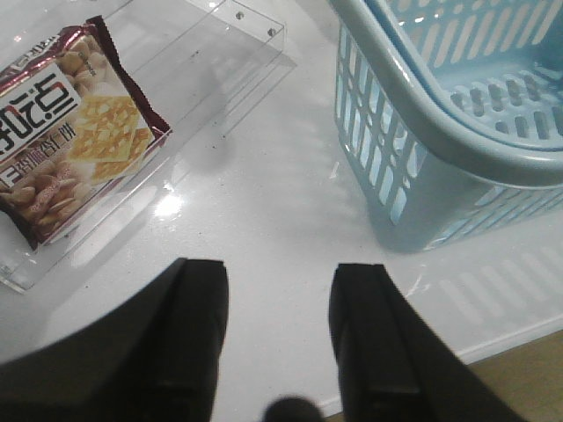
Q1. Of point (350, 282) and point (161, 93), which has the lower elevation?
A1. point (161, 93)

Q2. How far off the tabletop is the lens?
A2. about 33.6 centimetres

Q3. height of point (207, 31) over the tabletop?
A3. about 0.0 centimetres

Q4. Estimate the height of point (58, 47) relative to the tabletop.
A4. about 12.4 centimetres

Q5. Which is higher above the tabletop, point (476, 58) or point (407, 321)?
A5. point (407, 321)

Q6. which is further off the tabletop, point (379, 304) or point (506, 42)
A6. point (379, 304)

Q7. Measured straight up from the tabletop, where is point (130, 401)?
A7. about 25.6 centimetres

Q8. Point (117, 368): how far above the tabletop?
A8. about 26.3 centimetres

